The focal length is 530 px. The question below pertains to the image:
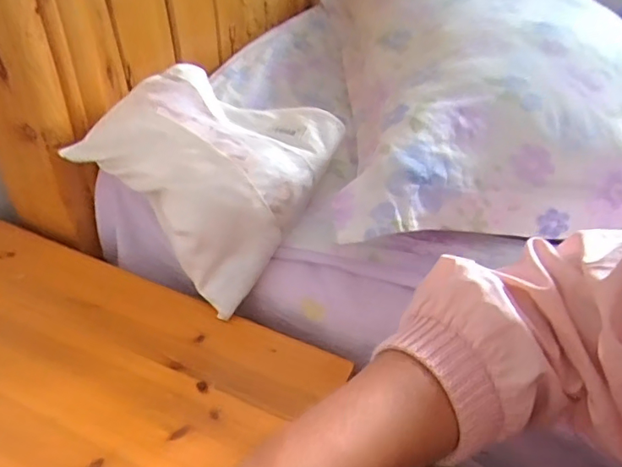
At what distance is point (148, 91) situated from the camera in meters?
0.465

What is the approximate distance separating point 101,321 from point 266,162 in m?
0.188

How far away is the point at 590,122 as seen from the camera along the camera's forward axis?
0.410 meters

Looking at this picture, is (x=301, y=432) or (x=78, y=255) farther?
(x=78, y=255)

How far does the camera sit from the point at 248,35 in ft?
2.437

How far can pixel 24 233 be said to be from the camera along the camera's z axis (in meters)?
0.516

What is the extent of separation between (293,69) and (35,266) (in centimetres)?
38.9

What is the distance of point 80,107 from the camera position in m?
0.477

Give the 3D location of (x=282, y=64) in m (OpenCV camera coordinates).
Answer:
(-0.036, -0.216, 0.677)

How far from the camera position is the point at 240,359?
16.14 inches

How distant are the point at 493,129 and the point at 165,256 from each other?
319 mm

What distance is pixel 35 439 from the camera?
0.353 metres

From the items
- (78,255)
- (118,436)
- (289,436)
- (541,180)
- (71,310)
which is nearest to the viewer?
(289,436)

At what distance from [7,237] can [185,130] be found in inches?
8.82

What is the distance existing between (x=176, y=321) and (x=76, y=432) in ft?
0.359

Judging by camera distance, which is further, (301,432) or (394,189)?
(394,189)

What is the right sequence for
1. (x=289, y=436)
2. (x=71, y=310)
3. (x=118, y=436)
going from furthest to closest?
(x=71, y=310) > (x=118, y=436) > (x=289, y=436)

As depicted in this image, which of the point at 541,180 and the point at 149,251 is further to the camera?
the point at 149,251

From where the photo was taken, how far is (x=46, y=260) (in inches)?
19.26

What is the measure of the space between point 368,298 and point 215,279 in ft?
0.408

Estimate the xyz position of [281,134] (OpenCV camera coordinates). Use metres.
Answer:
(-0.026, -0.087, 0.468)

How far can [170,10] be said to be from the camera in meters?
0.587

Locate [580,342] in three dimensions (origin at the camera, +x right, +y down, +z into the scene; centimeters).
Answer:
(14.3, 5.8, 28.1)
